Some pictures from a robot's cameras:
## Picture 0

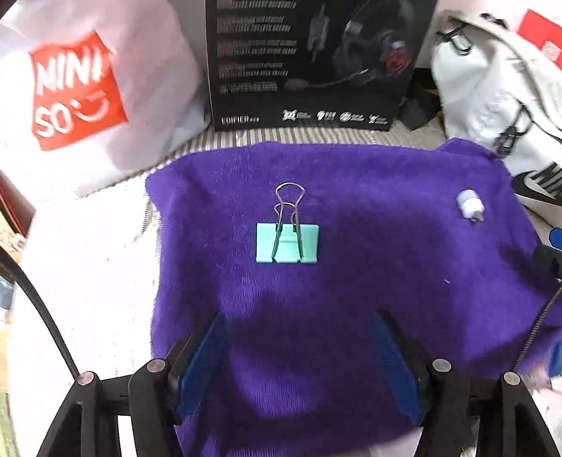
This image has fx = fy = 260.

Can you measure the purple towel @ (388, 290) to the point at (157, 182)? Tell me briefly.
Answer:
About 18.7 centimeters apart.
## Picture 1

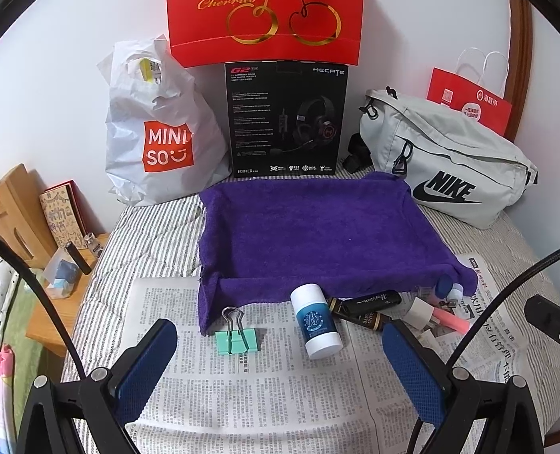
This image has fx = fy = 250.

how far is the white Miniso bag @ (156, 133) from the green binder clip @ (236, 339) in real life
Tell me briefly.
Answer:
Roughly 32.2 centimeters in a straight line.
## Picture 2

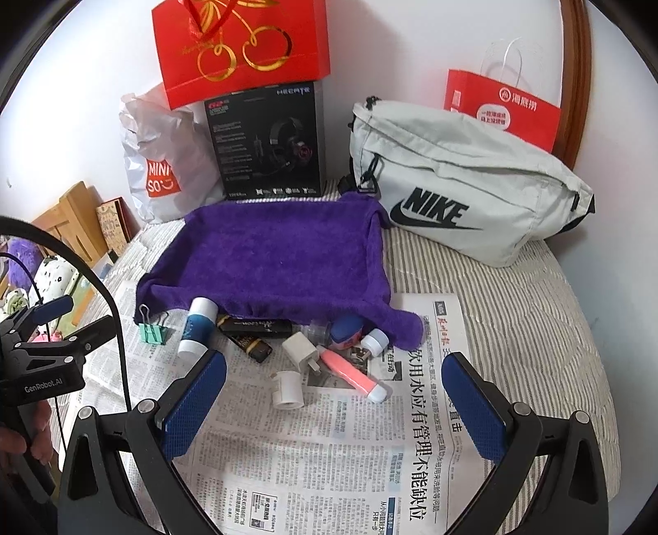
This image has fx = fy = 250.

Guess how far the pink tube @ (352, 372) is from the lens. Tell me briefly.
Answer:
The depth is 23.6 centimeters.
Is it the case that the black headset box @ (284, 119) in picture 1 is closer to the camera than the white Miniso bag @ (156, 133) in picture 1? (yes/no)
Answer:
no
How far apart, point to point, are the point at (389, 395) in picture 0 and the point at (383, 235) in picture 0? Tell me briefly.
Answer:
Estimated: 12.1 centimeters.
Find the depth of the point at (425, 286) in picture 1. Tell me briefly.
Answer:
27.7 centimeters, roughly.
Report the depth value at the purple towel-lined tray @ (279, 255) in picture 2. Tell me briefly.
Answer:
36.5 centimeters from the camera.
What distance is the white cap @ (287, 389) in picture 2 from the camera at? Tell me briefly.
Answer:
It's roughly 21.0 centimeters from the lens.
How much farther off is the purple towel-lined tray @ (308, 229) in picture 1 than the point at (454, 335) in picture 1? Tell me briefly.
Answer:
The purple towel-lined tray @ (308, 229) in picture 1 is 13.7 centimeters farther back.
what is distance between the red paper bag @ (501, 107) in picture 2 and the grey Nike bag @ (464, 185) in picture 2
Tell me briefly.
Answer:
~20.6 centimeters
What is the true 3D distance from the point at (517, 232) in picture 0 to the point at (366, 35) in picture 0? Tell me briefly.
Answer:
It's about 25.0 centimeters.
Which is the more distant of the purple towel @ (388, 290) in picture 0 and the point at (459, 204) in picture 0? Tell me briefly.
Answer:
The point at (459, 204) in picture 0, by depth.
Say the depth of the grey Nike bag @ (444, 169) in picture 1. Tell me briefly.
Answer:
About 36.0 centimeters from the camera.
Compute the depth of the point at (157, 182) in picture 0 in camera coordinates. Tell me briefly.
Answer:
The point at (157, 182) in picture 0 sits about 18.1 centimeters away.
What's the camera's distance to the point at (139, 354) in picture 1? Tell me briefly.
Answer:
Approximately 7.0 centimeters.
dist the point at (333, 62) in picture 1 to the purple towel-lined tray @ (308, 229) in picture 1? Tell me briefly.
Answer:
About 29.2 centimeters.
